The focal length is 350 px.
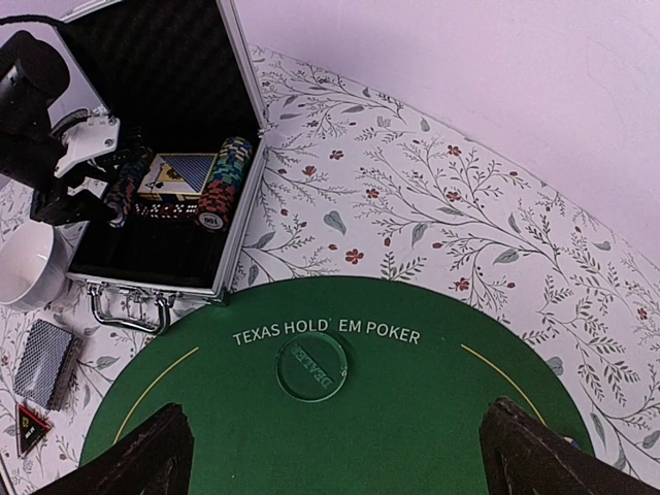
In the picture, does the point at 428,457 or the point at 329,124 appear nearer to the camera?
the point at 428,457

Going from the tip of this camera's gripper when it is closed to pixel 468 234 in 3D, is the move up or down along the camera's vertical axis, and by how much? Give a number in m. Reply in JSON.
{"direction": "up", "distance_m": 0.064}

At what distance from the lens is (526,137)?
0.352 metres

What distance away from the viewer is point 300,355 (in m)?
0.286

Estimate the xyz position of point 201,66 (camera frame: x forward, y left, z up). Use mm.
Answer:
(318, 136, 187)

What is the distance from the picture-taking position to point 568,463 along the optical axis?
53 mm

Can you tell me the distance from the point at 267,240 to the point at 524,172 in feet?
1.031

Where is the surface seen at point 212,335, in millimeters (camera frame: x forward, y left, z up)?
(304, 109, -82)

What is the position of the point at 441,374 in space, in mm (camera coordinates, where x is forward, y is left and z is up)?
(270, -92, -107)

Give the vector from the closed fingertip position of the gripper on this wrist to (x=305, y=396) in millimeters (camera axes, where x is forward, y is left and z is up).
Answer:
(175, 23, -70)

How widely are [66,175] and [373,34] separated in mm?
401

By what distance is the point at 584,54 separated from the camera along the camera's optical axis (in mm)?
234

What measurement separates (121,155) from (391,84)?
0.358 m

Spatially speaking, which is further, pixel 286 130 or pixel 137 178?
pixel 286 130

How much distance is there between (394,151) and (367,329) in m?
0.223

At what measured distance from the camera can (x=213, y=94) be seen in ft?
1.163

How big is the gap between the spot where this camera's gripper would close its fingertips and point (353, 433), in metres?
0.186

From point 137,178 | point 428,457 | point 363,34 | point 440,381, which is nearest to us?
point 428,457

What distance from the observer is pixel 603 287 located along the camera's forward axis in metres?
0.294

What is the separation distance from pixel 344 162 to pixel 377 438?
297 millimetres

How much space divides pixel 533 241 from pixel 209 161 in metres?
0.374

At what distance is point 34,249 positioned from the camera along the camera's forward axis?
0.338 metres

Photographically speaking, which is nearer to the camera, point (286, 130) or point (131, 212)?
point (131, 212)

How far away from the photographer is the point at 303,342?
292mm

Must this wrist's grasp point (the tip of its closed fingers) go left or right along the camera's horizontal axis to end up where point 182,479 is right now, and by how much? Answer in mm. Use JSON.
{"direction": "left", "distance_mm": 47}

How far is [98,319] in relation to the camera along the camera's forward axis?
1.011ft

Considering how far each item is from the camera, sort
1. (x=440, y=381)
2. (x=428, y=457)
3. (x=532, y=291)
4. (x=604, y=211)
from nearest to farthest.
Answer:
(x=428, y=457) → (x=440, y=381) → (x=532, y=291) → (x=604, y=211)
